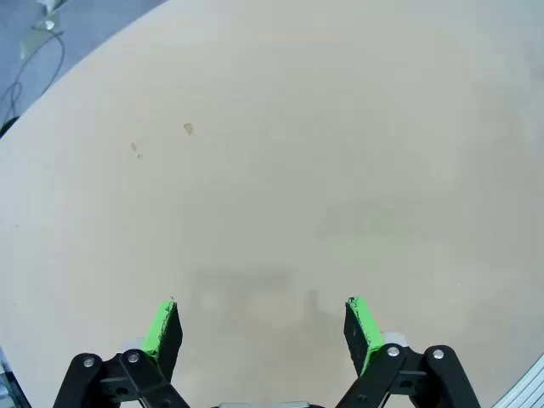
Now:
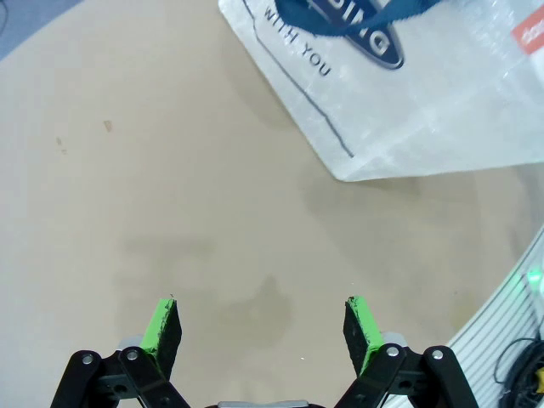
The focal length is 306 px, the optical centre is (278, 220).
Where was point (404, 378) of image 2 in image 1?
on the gripper
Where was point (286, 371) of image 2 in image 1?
hidden
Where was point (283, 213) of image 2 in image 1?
[382, 208]
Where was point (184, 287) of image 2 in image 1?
[273, 291]
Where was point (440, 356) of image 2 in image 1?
on the gripper
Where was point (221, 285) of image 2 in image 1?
[315, 288]
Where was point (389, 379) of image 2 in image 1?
on the gripper
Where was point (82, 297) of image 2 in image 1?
[156, 302]
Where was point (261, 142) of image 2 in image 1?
[354, 133]
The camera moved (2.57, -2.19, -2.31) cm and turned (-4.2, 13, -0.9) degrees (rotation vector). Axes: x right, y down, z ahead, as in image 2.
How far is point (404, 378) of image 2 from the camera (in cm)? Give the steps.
In image 1: it moves with the camera, so can't triangulate
Depth ≈ 8.9 cm
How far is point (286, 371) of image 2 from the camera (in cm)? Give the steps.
In image 1: hidden, so can't triangulate
Depth ≈ 28.0 cm
